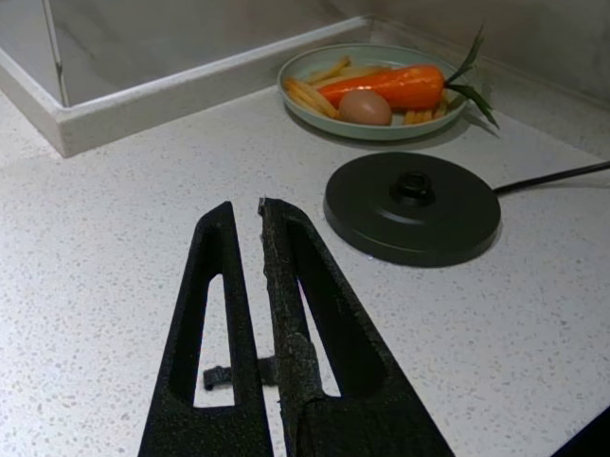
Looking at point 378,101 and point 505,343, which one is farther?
point 378,101

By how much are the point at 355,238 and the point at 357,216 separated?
23 mm

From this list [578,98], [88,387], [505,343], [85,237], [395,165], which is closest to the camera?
[88,387]

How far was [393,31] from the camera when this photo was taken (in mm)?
750

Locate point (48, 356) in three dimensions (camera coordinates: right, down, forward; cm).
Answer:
(-17.1, 8.6, 38.5)

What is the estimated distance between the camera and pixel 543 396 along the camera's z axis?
15.54 inches

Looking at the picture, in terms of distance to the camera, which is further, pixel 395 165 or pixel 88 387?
pixel 395 165

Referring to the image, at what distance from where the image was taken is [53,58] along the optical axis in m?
0.535

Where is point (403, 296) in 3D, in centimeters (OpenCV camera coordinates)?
(6.8, 4.9, 45.3)

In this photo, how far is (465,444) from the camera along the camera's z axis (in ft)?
1.197

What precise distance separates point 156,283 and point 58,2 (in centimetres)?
27.0

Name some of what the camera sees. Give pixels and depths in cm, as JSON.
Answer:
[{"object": "counter", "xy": [55, 272], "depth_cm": 45.0}]

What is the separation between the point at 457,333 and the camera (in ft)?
1.407

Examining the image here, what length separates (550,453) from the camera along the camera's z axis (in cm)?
36.4

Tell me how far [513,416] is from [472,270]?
127mm

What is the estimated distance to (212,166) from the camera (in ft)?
1.884

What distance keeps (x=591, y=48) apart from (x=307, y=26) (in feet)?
0.966

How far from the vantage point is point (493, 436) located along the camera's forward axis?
370 mm
